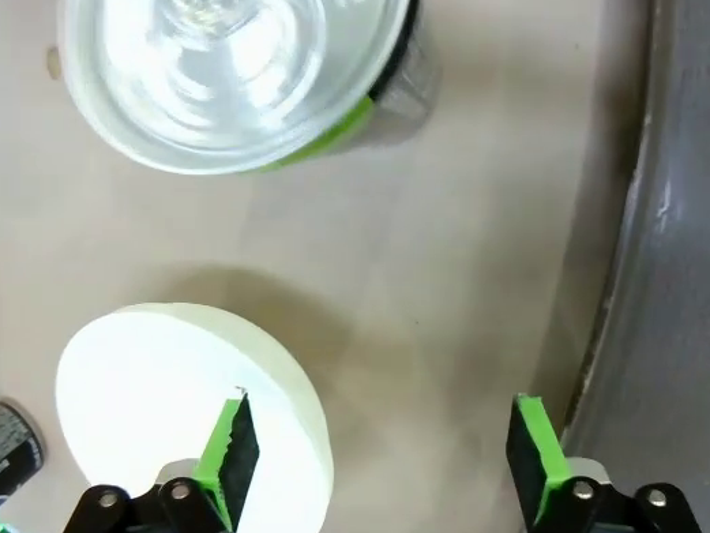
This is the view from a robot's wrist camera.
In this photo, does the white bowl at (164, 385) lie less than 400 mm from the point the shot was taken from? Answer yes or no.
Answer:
yes
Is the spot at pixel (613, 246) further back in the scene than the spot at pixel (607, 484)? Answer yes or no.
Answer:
yes
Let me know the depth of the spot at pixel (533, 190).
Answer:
157 mm
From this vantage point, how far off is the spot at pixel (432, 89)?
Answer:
155 mm
